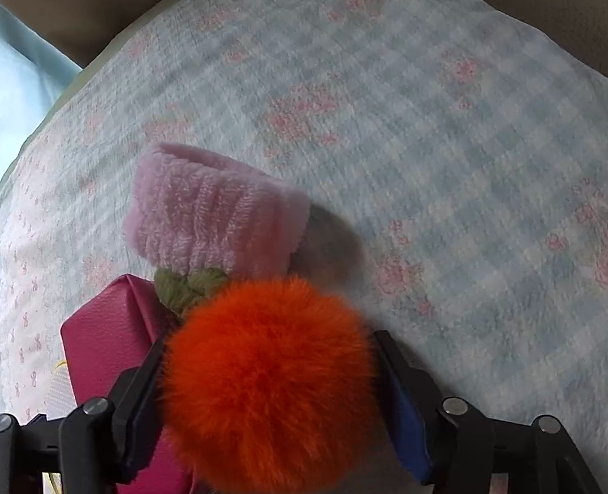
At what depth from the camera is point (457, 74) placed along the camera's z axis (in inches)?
5.59

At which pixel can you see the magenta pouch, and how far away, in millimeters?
[108, 349], 121 millimeters

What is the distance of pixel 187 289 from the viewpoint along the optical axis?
12.1cm

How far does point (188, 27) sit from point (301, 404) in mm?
359

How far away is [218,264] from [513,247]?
0.110 m

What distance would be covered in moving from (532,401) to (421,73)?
153 millimetres

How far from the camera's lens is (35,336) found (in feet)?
0.783

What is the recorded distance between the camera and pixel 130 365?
0.115 meters

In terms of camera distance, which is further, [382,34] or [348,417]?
[382,34]

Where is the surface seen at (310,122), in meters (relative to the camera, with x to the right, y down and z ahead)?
(0.004, -0.065, 0.175)

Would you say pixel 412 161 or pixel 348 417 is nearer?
pixel 348 417

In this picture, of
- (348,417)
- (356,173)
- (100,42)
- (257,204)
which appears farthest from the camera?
(100,42)

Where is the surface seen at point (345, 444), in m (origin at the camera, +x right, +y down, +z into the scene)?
(0.012, 0.051, 0.080)

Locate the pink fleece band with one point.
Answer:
(215, 219)

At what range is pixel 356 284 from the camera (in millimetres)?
134

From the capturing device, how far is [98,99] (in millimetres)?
332

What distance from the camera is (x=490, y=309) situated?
0.356 feet

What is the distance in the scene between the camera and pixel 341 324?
0.092 metres

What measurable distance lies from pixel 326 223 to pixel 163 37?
320 mm

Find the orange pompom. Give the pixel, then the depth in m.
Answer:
(269, 386), 0.078 m
